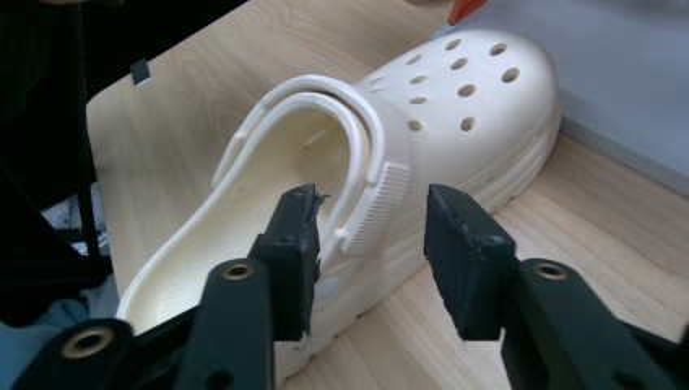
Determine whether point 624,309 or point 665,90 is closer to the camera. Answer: Point 624,309.
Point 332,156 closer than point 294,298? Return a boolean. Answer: False
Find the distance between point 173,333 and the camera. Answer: 2.6 inches.
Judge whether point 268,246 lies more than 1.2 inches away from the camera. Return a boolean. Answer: True
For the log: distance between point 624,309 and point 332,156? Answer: 6.0 inches.
